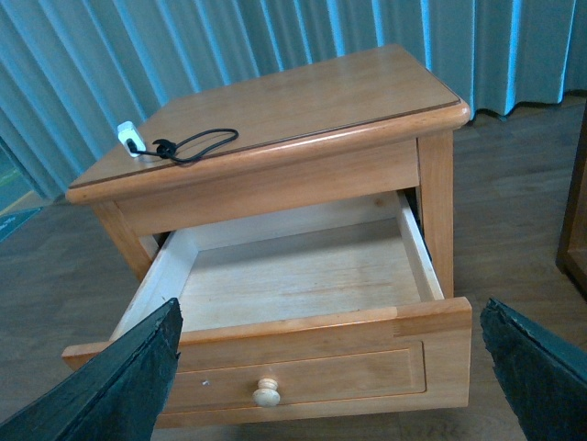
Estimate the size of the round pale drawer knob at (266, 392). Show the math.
True size: about 2.1 cm
Edges: (254, 392), (278, 392)
Size in pixels = 278 - 254 = 24 px
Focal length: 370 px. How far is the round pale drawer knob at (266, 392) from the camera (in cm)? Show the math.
Depth = focal length * true size / size in pixels = 370 * 2.1 / 24 = 32.4 cm
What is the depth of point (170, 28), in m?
1.283
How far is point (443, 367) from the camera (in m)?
0.310
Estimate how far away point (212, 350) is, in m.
0.319
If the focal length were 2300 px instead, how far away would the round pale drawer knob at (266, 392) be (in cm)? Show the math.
Depth = focal length * true size / size in pixels = 2300 * 2.1 / 24 = 201.2 cm
